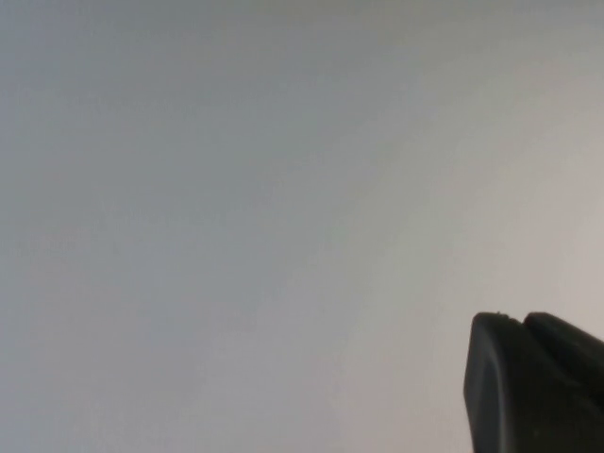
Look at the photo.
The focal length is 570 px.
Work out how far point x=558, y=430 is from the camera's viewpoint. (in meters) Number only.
0.07
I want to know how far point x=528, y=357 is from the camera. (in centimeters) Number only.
9
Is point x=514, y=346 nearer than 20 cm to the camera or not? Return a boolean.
True
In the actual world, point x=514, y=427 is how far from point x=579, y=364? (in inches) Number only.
1
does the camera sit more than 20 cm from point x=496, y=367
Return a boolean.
False
